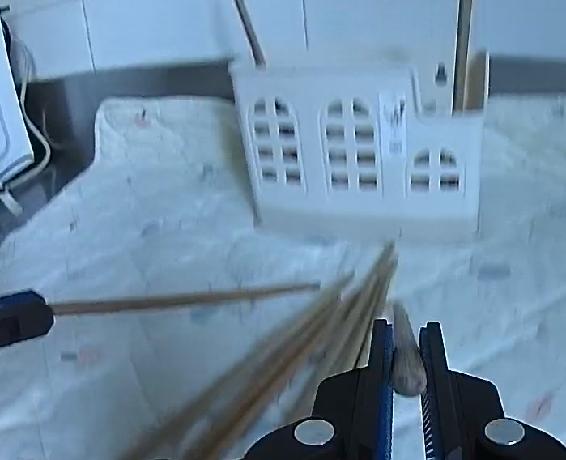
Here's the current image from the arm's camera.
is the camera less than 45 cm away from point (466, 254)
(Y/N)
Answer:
Y
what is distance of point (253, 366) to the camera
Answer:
about 30.0 cm
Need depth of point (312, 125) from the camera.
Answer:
about 36.2 cm
